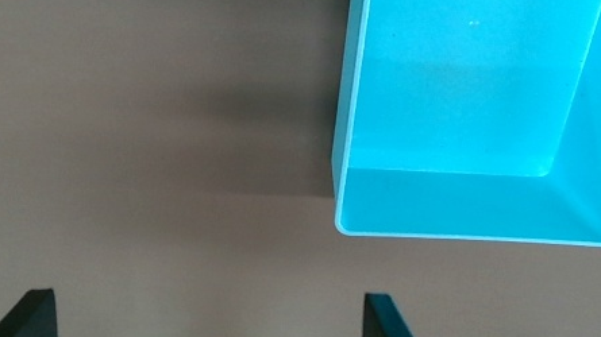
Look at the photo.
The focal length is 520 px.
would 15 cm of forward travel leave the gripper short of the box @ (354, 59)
Yes.

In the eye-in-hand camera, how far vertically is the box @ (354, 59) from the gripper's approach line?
7.5 cm up.

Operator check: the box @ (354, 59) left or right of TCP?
Right.

